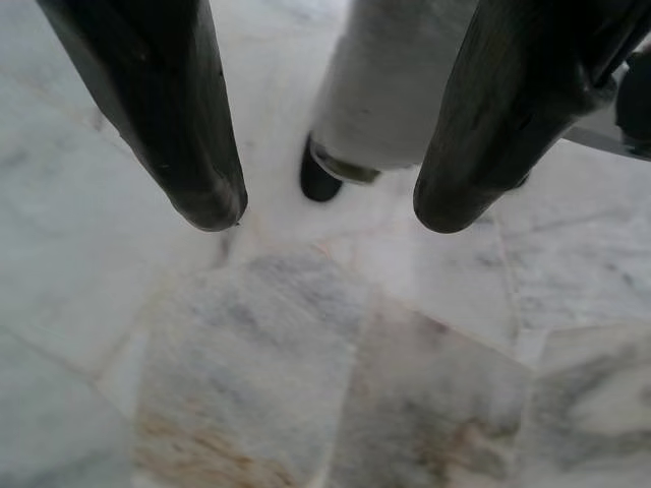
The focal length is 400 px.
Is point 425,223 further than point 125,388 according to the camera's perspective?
No

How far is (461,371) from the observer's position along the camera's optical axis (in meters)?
0.664

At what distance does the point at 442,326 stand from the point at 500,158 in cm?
62.8

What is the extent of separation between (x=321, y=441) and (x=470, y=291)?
1.126ft

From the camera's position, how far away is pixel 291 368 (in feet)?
2.078

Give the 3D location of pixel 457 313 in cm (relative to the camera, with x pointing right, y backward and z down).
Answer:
(21.0, -65.7, 11.9)

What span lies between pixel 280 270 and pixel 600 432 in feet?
2.161

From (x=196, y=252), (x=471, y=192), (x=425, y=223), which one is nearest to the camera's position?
(x=471, y=192)

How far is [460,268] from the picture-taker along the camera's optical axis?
0.653 m

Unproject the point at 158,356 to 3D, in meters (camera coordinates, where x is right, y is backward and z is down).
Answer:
(-0.261, -0.612, 0.176)

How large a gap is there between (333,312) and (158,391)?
0.970 ft

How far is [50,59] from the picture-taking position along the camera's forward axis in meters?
0.571

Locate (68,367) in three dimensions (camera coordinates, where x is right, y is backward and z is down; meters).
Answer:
(-0.392, -0.601, 0.191)

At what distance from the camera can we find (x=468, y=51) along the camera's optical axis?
2.89 inches

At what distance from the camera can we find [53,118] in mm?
577

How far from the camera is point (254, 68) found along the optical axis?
588 mm

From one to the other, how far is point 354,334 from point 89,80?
61.1cm

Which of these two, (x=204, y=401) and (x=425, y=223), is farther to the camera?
(x=204, y=401)

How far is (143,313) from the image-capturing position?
0.605 metres

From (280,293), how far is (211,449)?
272mm

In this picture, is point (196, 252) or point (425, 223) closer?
point (425, 223)

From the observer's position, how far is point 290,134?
1.982 feet

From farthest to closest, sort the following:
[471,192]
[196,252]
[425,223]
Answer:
[196,252], [425,223], [471,192]
